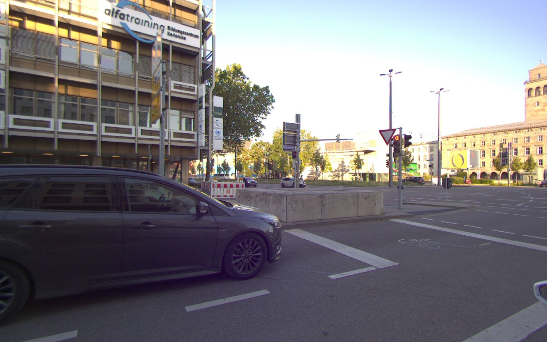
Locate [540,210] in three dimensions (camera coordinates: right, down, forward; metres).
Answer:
(10.71, 1.45, 11.35)

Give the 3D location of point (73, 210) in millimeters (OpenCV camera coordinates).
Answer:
(-2089, 375, 2897)

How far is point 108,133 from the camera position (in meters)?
22.0

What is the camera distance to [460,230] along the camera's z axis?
290 inches

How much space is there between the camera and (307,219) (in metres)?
7.96

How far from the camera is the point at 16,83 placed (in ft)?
62.4

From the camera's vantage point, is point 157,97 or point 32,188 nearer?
point 32,188

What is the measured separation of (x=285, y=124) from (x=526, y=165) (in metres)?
64.8

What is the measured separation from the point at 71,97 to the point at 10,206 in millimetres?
24214

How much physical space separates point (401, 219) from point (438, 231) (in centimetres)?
178

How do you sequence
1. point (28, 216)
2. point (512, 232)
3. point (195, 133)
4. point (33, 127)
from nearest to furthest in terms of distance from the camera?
1. point (28, 216)
2. point (512, 232)
3. point (33, 127)
4. point (195, 133)

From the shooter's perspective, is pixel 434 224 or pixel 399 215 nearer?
pixel 434 224

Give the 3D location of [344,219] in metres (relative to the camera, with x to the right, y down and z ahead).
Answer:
(2.03, 1.31, 8.27)

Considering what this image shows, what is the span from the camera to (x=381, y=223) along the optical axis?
8164 millimetres

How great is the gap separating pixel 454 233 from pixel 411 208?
4717mm

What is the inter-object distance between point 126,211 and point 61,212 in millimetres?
682

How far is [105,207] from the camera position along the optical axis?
9.96 ft

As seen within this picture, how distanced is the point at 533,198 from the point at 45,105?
3687cm

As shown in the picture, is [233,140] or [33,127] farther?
[233,140]

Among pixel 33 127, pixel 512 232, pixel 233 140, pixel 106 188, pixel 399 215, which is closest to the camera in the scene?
pixel 106 188

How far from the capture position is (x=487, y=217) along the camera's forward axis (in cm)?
960

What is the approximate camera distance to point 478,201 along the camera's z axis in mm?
14838

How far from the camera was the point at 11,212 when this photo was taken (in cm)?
263
